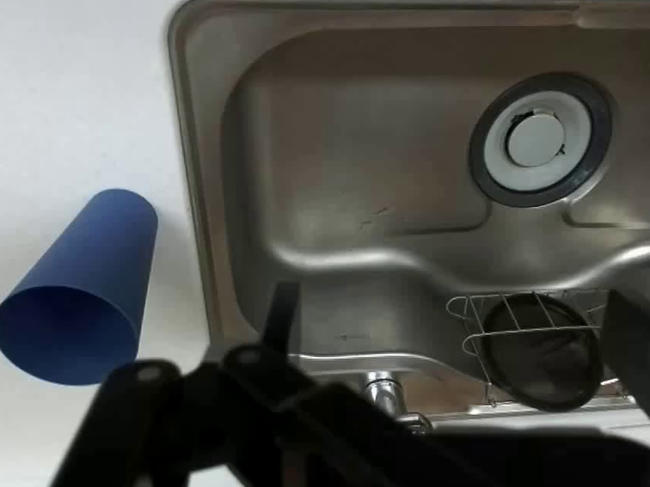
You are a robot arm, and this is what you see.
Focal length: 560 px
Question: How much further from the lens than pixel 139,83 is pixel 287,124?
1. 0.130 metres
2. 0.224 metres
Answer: 2.

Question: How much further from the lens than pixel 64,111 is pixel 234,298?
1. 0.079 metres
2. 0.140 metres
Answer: 2.

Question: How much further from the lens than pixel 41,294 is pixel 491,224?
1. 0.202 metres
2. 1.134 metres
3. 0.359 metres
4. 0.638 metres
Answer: 3.

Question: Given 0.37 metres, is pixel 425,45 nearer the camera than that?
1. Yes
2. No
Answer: 2.

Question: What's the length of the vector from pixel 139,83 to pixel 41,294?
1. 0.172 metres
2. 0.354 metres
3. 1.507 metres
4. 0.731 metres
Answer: 1.

